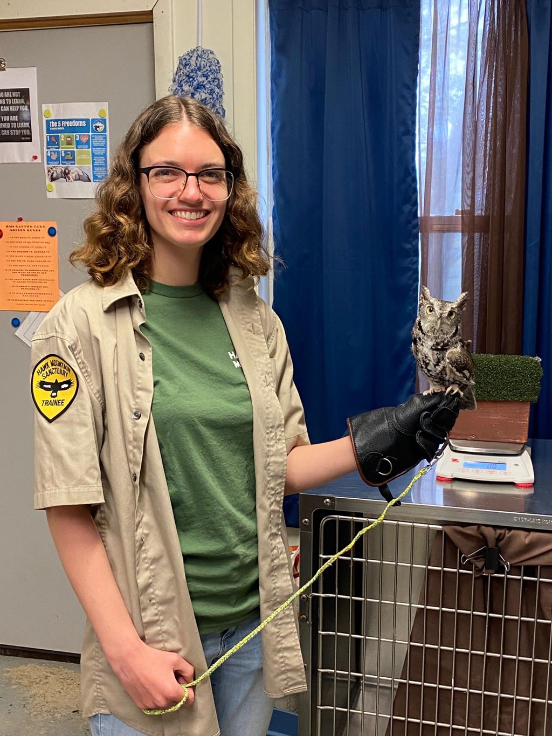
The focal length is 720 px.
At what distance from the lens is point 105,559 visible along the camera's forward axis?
106cm

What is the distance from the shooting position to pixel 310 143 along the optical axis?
2090 millimetres

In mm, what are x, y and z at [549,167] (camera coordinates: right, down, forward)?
(724, -529, 1911)

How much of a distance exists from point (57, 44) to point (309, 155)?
93cm

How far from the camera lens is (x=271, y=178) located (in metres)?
2.21

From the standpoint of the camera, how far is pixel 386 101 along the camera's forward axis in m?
2.01

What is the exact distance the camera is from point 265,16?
2146mm

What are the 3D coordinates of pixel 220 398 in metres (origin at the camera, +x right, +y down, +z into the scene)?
(-0.09, 0.05, 1.14)

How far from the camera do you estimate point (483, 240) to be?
201 cm

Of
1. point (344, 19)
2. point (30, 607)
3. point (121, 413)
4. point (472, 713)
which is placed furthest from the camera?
point (30, 607)

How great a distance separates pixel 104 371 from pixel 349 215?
1.21 metres

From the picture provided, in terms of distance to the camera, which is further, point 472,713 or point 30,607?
point 30,607

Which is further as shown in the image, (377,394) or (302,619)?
(377,394)

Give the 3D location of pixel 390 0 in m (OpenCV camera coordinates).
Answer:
(0.31, -1.00, 1.97)

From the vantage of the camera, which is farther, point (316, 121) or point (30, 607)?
point (30, 607)

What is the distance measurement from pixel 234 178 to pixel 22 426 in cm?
160

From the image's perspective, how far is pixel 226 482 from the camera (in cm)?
116

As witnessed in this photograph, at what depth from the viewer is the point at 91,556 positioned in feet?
3.45

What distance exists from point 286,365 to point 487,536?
519 millimetres

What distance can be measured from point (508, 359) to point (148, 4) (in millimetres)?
1524

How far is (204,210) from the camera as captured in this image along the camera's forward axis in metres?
1.13

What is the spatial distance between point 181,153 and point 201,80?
1020 millimetres

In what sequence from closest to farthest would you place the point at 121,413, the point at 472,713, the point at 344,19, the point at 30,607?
the point at 121,413
the point at 472,713
the point at 344,19
the point at 30,607
